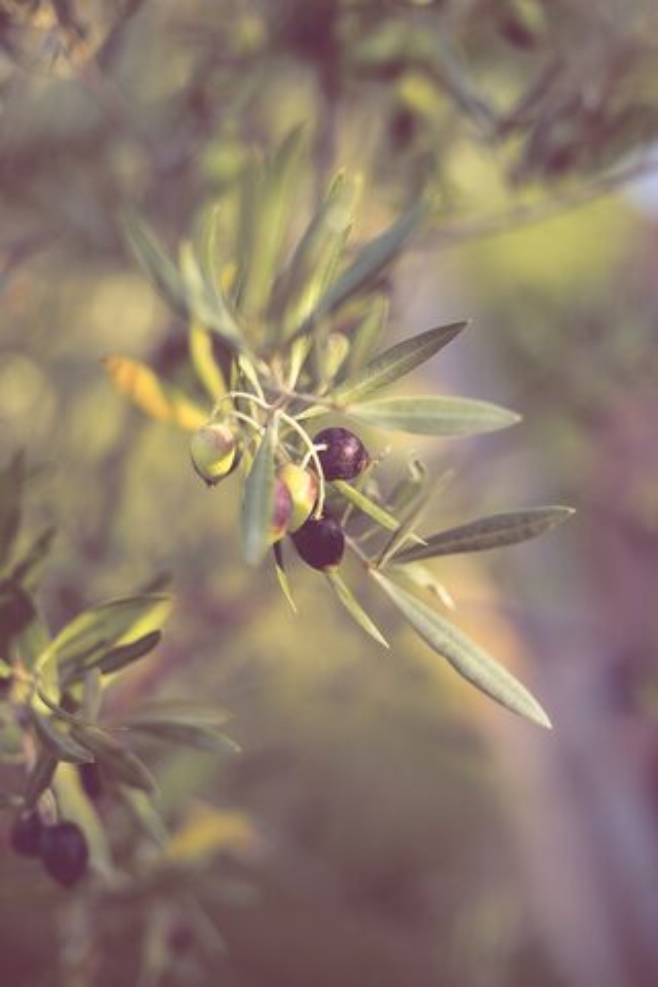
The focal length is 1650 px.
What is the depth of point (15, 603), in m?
0.470
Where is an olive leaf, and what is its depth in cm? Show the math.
Location: (463, 654)
Edge pixels: (373, 574), (550, 726)
Apparent size = √((550 - 373)² + (726 - 574)²) = 233 px
Actual size ≈ 6.0 cm
Depth = focal length × actual size / apparent size = 1650 × 6.0 / 233 = 42.5 cm
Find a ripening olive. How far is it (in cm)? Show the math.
Location: (299, 492)
Edge pixels: (295, 463), (301, 525)
Apparent size = √((301 - 295)² + (525 - 463)²) = 62 px
Actual size ≈ 1.5 cm
Depth = focal length × actual size / apparent size = 1650 × 1.5 / 62 = 39.9 cm
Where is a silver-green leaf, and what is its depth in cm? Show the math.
Location: (488, 533)
Edge pixels: (395, 558), (572, 510)
Apparent size = √((572 - 395)² + (558 - 510)²) = 183 px
Actual size ≈ 4.8 cm
Depth = focal length × actual size / apparent size = 1650 × 4.8 / 183 = 43.3 cm
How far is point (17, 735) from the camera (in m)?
0.464
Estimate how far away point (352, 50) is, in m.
0.616
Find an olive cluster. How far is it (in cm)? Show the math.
Location: (293, 486)
Edge pixels: (194, 434), (344, 535)
Apparent size = √((344 - 194)² + (535 - 434)²) = 181 px
Actual size ≈ 4.4 cm
Depth = focal length × actual size / apparent size = 1650 × 4.4 / 181 = 40.1 cm
